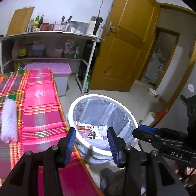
For the spot at (79,34) and the plaid tablecloth near (40,96), how much farther from the camera is the first in cm? Approx. 47.6 centimeters
Is the bin near (71,111) nearer than 20 centimeters to the camera or not? No
quick q: the spot at (134,152) under 9 centimeters from the cam? Yes
What is the direct line distance between the plaid tablecloth near (40,96) and the spot at (169,96) in cm? Approx. 273.1 centimeters
Please report the distance between the lens and the spot at (169,96). Measure in cm. Approx. 195.9 centimeters
Compute the depth of the spot at (61,109) in camera coordinates. Measure in cm. Approx. 22.6 centimeters
